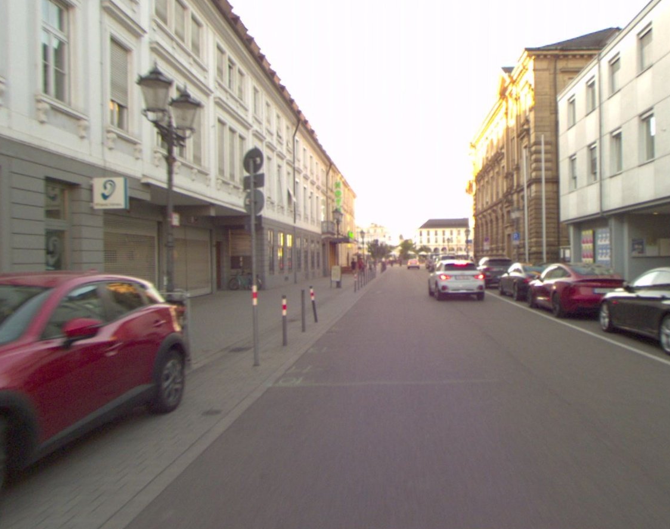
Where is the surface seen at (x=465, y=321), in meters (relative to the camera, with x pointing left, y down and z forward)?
(-3.39, 1.47, 13.60)

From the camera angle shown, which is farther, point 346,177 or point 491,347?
point 346,177

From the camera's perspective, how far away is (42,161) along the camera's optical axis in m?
11.4

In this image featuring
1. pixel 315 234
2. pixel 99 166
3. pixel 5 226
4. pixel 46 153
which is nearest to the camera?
pixel 5 226

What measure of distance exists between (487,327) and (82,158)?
1002 centimetres

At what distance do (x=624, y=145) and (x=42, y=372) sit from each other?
25062mm

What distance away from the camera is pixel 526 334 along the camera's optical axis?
11.2 m

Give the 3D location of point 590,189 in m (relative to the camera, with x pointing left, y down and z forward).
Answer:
(-13.76, -4.01, 27.74)

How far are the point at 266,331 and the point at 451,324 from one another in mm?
4604

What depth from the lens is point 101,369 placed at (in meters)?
4.78

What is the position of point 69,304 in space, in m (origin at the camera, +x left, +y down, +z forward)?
(2.16, 0.33, 4.74)

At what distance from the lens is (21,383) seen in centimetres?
391

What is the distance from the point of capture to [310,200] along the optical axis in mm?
42664

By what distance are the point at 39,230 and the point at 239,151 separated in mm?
13905

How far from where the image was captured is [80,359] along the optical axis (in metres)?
4.31

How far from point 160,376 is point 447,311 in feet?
38.4

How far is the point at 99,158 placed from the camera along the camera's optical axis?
13351 mm

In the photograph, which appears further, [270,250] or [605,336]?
[270,250]

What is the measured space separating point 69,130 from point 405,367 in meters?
9.00

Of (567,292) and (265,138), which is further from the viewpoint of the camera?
(265,138)

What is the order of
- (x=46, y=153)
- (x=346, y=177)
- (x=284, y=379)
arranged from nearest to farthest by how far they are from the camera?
(x=284, y=379)
(x=46, y=153)
(x=346, y=177)

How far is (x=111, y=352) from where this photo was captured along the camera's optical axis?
5001 millimetres

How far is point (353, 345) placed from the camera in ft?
35.0
